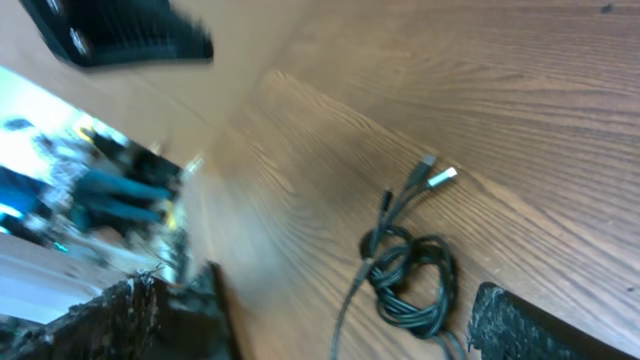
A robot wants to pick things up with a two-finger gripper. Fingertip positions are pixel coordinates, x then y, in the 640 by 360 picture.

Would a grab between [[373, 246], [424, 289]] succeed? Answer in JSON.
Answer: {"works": true}

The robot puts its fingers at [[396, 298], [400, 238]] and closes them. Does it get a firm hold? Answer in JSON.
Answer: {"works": false, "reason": "too_narrow"}

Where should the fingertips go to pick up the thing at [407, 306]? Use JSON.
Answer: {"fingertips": [[388, 242], [420, 290]]}

